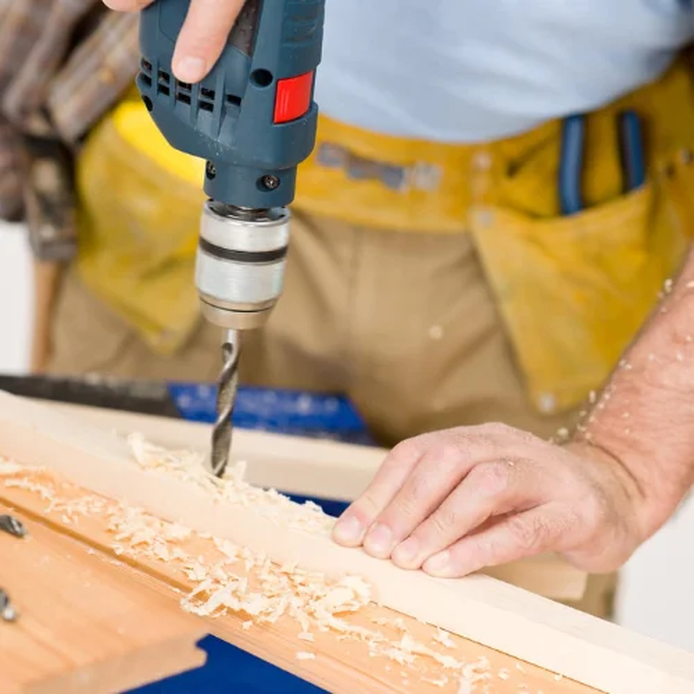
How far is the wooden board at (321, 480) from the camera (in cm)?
152.2
